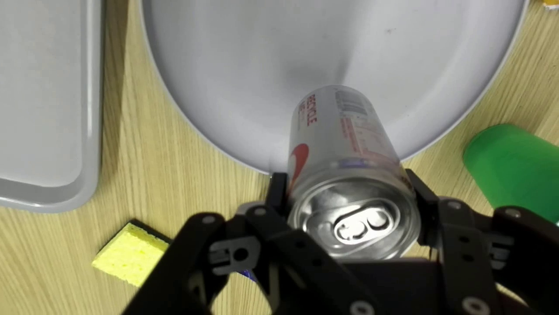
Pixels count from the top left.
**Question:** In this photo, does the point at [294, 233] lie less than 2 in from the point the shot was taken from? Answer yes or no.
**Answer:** No.

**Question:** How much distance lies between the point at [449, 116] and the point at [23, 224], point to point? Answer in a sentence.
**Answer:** The distance separating the point at [449, 116] and the point at [23, 224] is roughly 16.8 in.

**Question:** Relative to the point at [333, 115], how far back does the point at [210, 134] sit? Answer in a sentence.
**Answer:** From the camera, the point at [210, 134] is more distant than the point at [333, 115] by 4.0 in.

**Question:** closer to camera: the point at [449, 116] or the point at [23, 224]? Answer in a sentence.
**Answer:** Looking at the point at [449, 116] and the point at [23, 224], what sits nearer the lens is the point at [449, 116].

